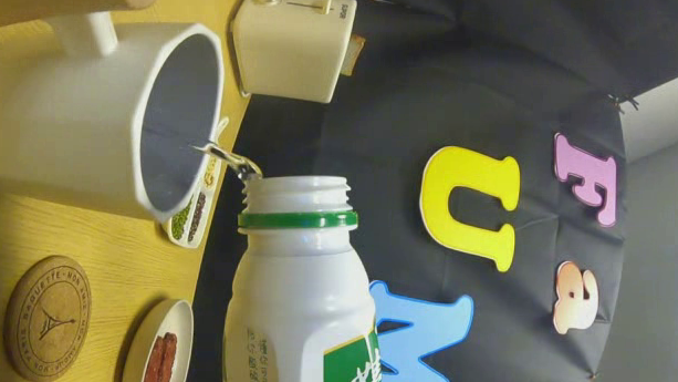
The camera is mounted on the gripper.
estimated depth of the small dish seen at (157, 367): 12.0 inches
closer: the cream box seen at (293, 41) or the round coaster seen at (45, 319): The round coaster
the bottle seen at (303, 353) distance to camera: 3.4 inches
camera-to-cup seen at (83, 126) distance: 3.1 inches
straight-line distance the spot at pixel (583, 72) to the spot at pixel (357, 282): 57.0 inches
